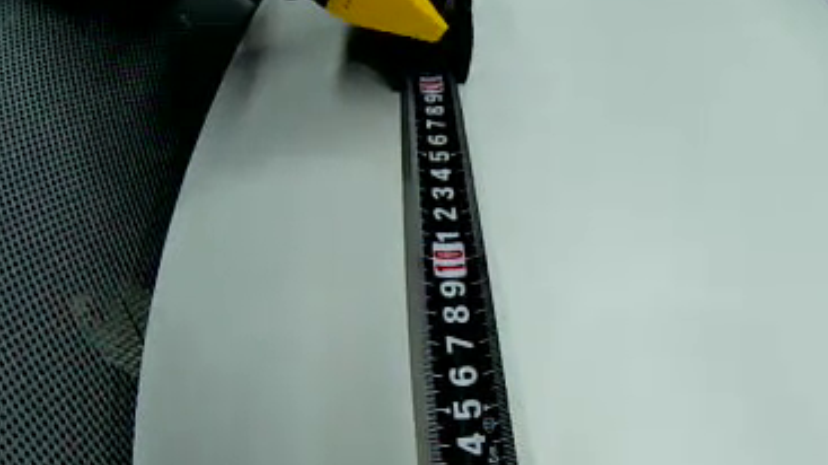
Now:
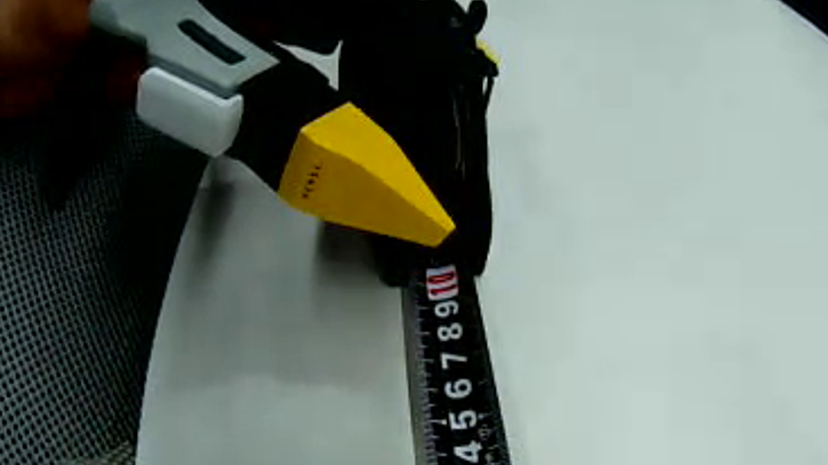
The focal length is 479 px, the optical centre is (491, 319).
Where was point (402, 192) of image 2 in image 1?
[408, 5]
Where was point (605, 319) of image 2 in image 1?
[559, 117]
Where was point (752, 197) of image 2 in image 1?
[691, 57]
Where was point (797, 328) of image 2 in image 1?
[724, 140]
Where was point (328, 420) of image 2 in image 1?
[338, 180]
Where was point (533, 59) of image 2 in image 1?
out of view
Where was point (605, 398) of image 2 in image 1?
[557, 163]
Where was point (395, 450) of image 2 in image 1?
[390, 195]
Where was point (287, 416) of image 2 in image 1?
[306, 181]
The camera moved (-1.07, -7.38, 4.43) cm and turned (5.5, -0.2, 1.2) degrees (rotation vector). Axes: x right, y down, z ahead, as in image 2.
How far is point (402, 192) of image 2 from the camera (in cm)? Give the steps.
Same point in image 1: (408, 5)
Lens distortion: too large to triangulate
Depth ~ 12.5 cm
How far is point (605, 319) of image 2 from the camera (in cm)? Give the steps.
Same point in image 1: (559, 117)
Lens distortion: too large to triangulate
Depth ~ 16.9 cm
